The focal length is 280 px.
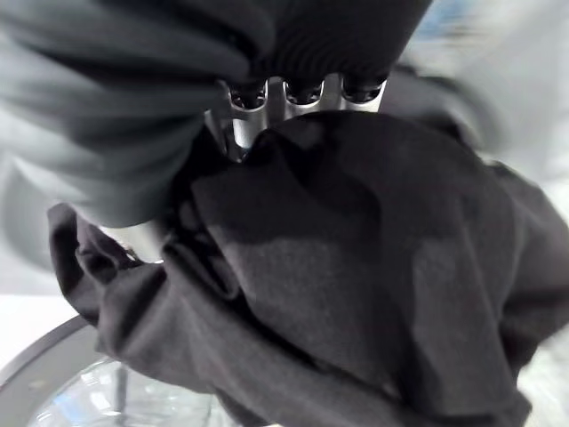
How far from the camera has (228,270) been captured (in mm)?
82

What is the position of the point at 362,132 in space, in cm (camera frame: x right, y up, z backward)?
(2.8, 2.9, -8.7)

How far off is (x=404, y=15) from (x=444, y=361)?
0.085 meters

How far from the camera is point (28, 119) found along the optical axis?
53mm

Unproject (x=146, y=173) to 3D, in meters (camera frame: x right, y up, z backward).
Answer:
(-0.031, 0.013, -0.070)

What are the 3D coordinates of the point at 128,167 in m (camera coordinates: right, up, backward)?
(-0.033, 0.014, -0.065)

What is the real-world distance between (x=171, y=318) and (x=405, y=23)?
114 mm

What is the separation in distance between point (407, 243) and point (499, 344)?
37 millimetres

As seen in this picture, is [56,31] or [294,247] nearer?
[56,31]

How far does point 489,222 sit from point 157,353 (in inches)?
4.87

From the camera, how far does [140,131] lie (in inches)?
2.42

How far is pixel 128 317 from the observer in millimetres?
114

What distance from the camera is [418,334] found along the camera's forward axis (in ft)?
0.247

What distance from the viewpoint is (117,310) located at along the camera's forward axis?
115mm

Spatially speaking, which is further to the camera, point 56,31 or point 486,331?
point 486,331

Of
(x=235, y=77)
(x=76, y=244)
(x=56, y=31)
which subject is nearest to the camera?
(x=56, y=31)

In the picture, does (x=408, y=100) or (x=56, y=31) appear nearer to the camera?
(x=56, y=31)

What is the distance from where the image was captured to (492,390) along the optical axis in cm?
7.3

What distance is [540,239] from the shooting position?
0.090m

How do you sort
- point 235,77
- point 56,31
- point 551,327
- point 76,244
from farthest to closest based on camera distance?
point 76,244, point 551,327, point 235,77, point 56,31

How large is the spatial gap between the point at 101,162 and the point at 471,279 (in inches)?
3.77

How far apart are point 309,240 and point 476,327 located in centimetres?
4.9

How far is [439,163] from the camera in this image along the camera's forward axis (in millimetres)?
84
